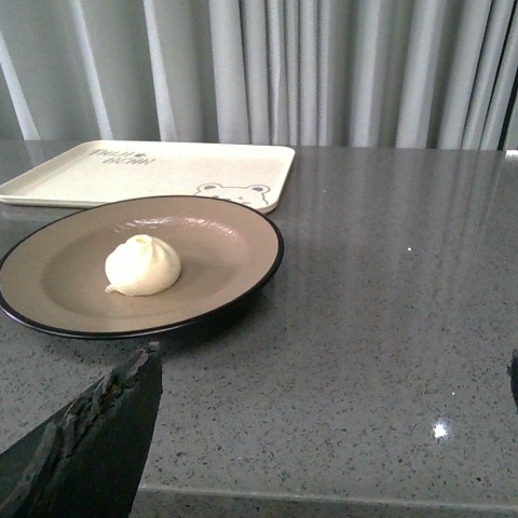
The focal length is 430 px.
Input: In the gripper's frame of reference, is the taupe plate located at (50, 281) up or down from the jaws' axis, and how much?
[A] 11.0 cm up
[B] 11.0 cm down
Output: B
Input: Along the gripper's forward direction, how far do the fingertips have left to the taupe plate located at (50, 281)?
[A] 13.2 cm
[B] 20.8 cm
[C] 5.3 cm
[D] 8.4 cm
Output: B
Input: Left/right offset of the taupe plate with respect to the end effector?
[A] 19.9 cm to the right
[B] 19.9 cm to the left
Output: B
